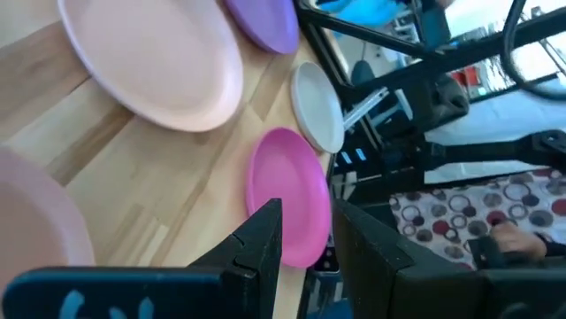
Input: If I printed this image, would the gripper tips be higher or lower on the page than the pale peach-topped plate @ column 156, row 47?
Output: Lower
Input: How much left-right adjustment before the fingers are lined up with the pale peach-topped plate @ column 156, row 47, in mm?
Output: Left: 146 millimetres
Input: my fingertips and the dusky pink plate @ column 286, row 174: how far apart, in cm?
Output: 33 centimetres
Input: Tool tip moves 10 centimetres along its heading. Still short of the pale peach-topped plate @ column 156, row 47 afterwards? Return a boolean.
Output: True
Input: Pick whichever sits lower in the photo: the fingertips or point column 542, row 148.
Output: The fingertips
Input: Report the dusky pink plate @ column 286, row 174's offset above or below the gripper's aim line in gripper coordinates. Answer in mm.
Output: Down: 113 millimetres
